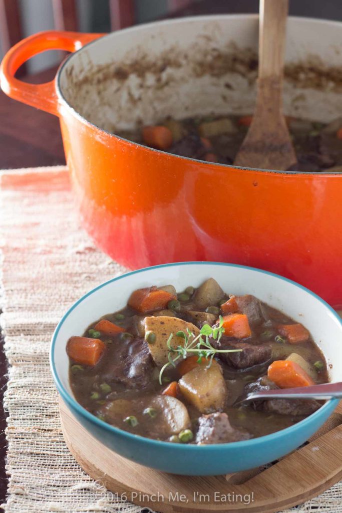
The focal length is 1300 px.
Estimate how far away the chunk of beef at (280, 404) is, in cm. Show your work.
Edge pixels: (247, 386), (310, 414)
Real size ≈ 4.0 cm
Size in the image = √((310 - 247)² + (414 - 386)²) = 69 px
Depth = focal length · real size / size in the image = 1300 · 4.0 / 69 = 75.4 cm
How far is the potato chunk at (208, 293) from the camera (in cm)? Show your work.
Edge pixels: (196, 305), (220, 286)
Real size ≈ 2.0 cm
Size in the image = √((220 - 196)² + (305 - 286)²) = 31 px
Depth = focal length · real size / size in the image = 1300 · 2.0 / 31 = 83.9 cm
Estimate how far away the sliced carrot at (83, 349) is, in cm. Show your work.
Edge pixels: (66, 349), (104, 349)
Real size ≈ 2.3 cm
Size in the image = 104 - 66 = 38 px
Depth = focal length · real size / size in the image = 1300 · 2.3 / 38 = 78.7 cm
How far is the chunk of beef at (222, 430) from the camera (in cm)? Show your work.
Edge pixels: (195, 441), (250, 436)
Real size ≈ 3.1 cm
Size in the image = √((250 - 195)² + (441 - 436)²) = 55 px
Depth = focal length · real size / size in the image = 1300 · 3.1 / 55 = 73.3 cm
